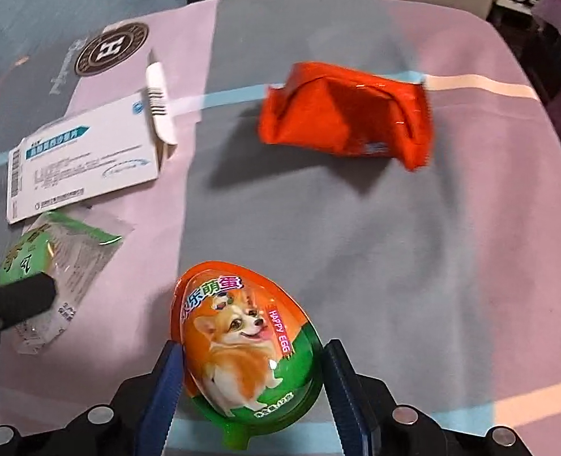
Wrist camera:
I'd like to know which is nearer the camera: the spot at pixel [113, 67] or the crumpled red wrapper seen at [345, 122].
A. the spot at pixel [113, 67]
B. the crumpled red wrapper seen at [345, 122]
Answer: B
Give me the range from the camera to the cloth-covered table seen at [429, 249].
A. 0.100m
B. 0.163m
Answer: B
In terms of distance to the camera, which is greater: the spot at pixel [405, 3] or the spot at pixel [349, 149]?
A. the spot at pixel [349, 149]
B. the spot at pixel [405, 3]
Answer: B
